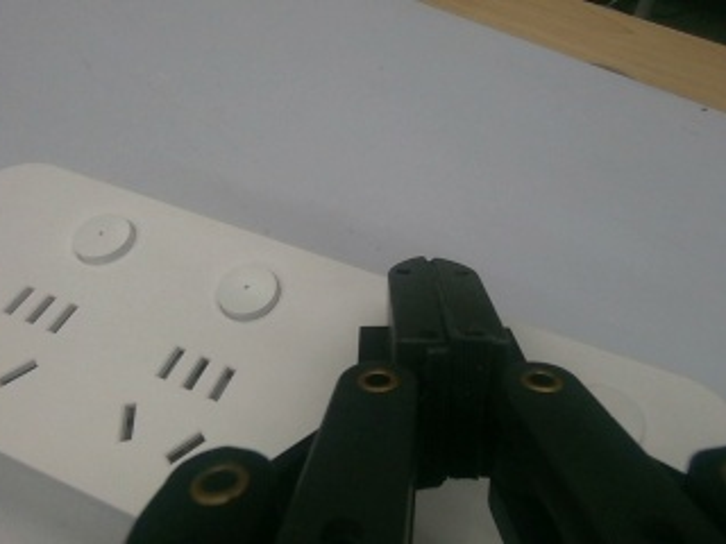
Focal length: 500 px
If you stood in front of the camera looking at it, would the white power strip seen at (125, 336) be on your left?
no
If this photo were rotated 90 degrees counterclockwise, would the white power strip end up nearer the top or bottom?
bottom
To turn away from the round button seen at (105, 236), should the wrist camera pan right or left?
right
